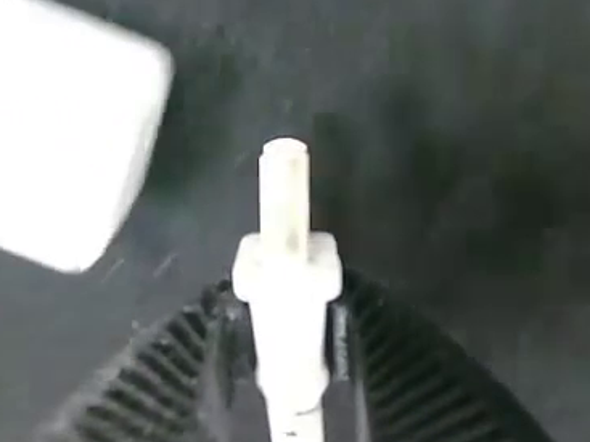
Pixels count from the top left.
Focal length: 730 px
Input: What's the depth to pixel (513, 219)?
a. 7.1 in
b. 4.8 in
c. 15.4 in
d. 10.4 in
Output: b
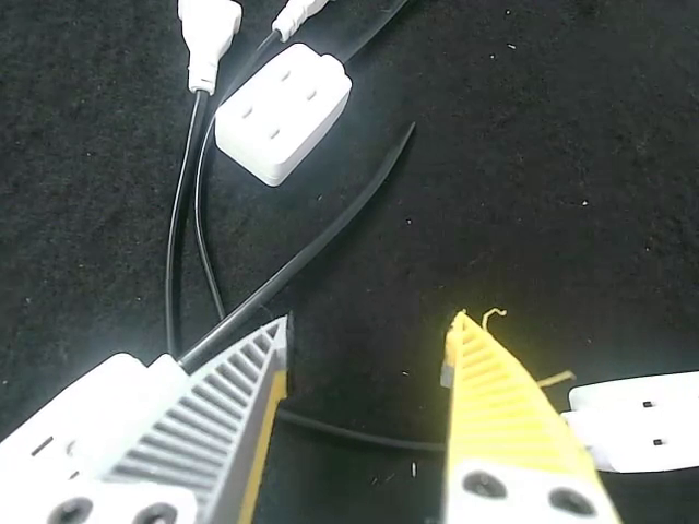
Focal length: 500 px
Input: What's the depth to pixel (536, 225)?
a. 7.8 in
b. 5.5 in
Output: a
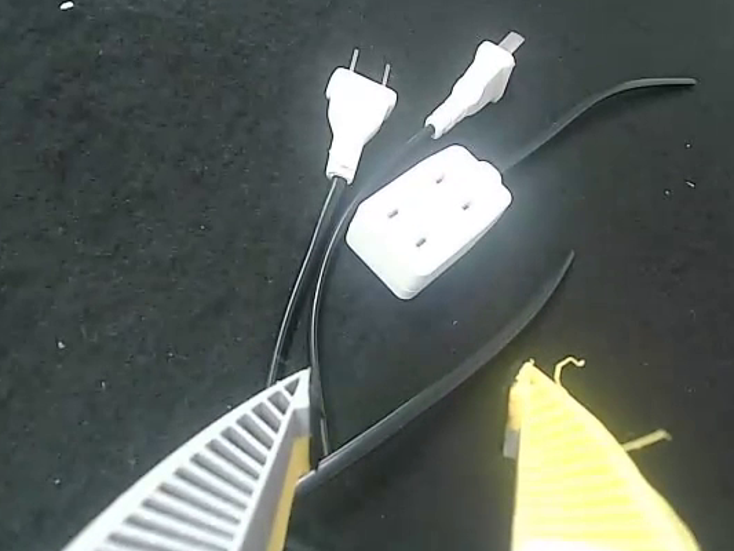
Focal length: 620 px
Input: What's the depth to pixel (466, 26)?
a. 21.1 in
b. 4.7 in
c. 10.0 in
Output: c
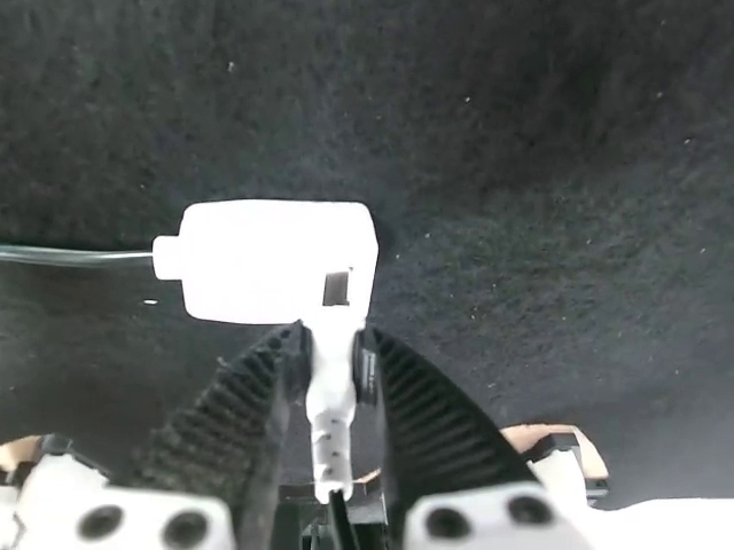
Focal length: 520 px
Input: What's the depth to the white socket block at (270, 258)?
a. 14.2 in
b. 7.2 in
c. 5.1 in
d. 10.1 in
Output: c
